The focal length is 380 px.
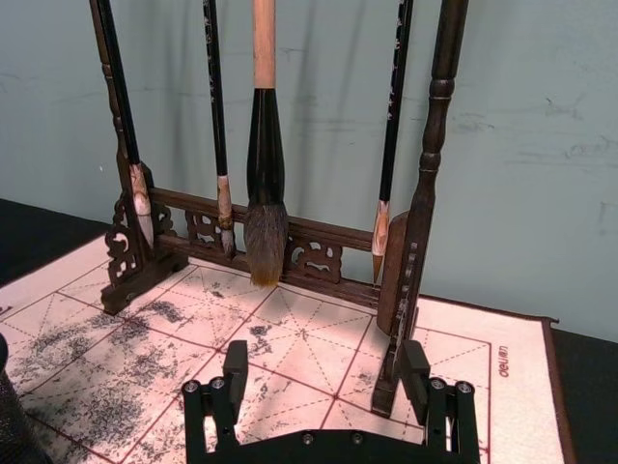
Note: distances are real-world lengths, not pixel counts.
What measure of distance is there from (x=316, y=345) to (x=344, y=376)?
0.038 m

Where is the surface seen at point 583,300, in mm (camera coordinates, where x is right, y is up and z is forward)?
(238, -58, 324)

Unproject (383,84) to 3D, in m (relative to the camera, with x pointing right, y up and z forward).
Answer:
(0.064, 0.123, 0.316)

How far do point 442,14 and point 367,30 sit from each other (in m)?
0.129

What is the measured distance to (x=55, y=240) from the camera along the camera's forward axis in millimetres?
470

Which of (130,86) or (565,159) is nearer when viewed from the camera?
(565,159)

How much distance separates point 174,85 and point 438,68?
0.297m

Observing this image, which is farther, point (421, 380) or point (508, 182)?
point (508, 182)

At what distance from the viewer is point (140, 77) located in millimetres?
411

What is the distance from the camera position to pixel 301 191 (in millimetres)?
385

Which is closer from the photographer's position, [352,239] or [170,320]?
[352,239]

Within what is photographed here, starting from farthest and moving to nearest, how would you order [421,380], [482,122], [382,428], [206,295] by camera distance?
[206,295]
[482,122]
[382,428]
[421,380]

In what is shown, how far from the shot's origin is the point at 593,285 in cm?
31.7

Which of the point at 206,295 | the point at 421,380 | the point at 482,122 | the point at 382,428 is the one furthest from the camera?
the point at 206,295

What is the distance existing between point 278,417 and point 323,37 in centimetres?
29.7

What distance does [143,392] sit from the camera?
26.9 centimetres

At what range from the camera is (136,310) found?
35.0cm

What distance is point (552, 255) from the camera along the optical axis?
0.321m

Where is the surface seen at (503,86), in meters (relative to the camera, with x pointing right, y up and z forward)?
(0.150, 0.111, 0.288)

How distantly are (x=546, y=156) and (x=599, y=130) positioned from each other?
36 mm

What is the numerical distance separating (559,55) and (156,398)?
14.73 inches

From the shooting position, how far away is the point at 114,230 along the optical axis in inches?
13.10

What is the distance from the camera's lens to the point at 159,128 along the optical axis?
16.79 inches
